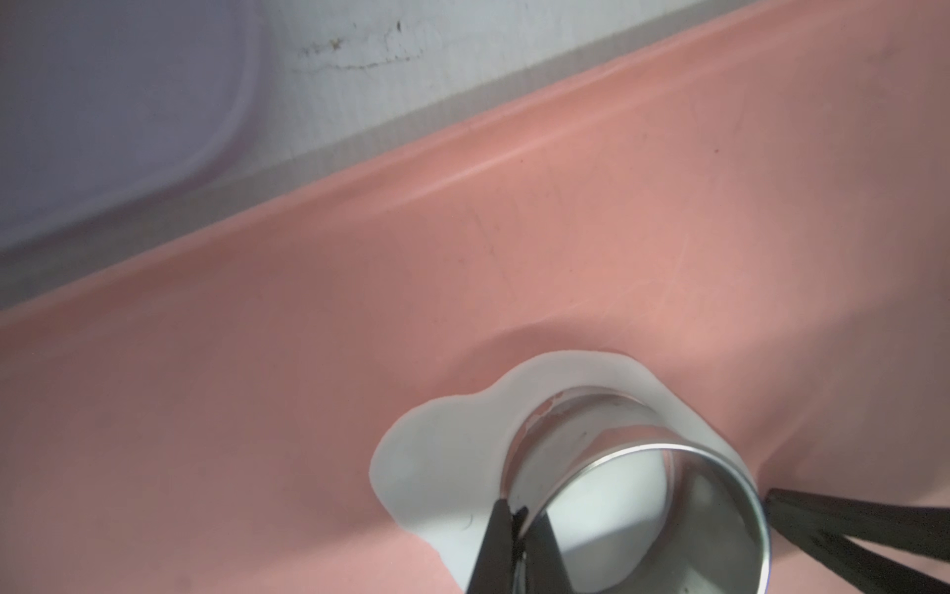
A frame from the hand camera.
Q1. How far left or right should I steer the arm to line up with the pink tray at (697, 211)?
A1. 7.0 centimetres to the right

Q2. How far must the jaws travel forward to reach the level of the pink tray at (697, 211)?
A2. 5.5 centimetres

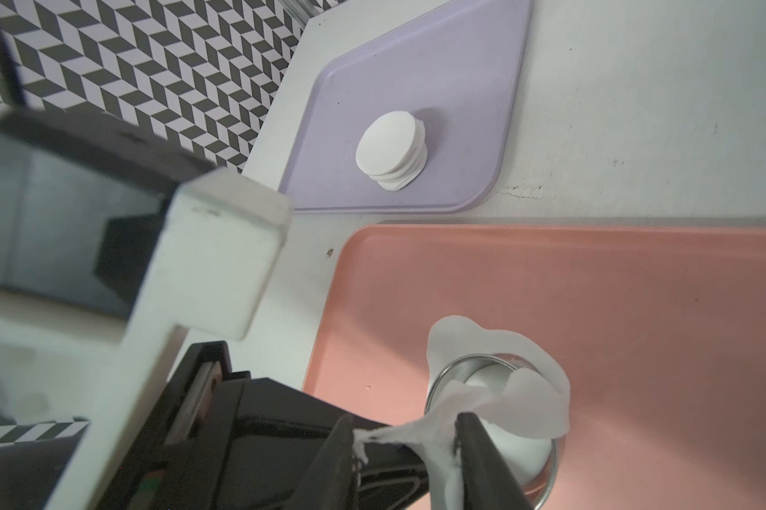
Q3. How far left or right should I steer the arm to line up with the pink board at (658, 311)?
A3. 13.3 centimetres to the right

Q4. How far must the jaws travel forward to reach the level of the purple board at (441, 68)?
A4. 28.0 centimetres

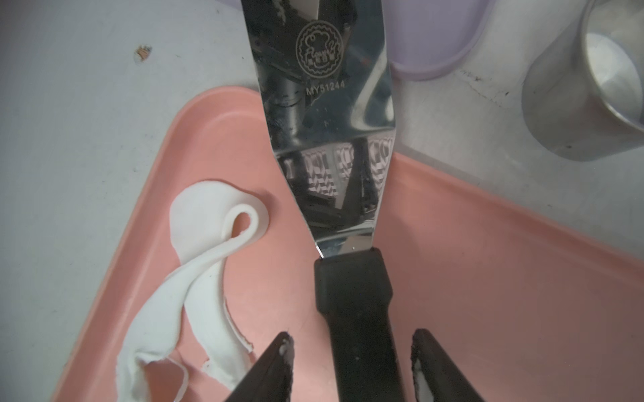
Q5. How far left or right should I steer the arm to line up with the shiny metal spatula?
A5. 1.2 centimetres to the left

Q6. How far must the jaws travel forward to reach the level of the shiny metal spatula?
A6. 4.9 centimetres

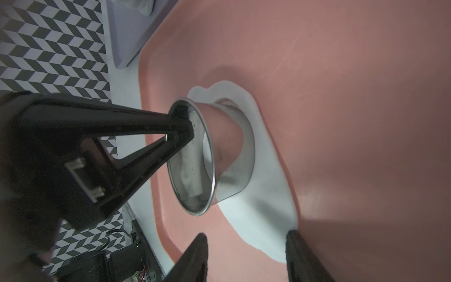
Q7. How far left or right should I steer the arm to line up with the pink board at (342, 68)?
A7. 4.1 centimetres to the right

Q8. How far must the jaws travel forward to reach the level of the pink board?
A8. 1.2 centimetres

